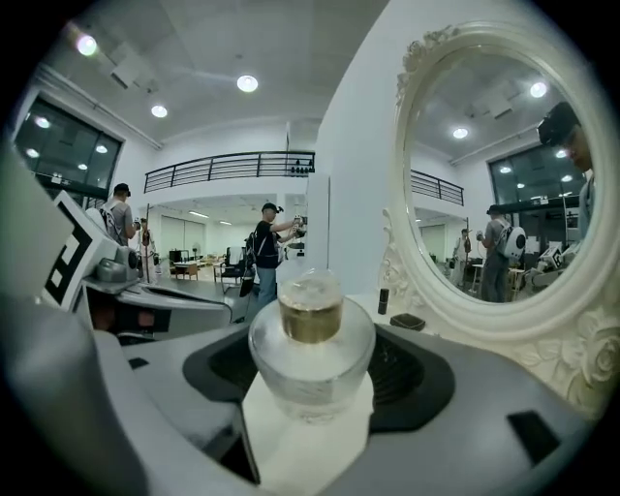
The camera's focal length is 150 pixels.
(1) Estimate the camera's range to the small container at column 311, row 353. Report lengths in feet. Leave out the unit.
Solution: 0.2
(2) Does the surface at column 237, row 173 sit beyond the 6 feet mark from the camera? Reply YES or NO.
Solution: YES
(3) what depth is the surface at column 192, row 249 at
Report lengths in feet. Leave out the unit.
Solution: 15.1
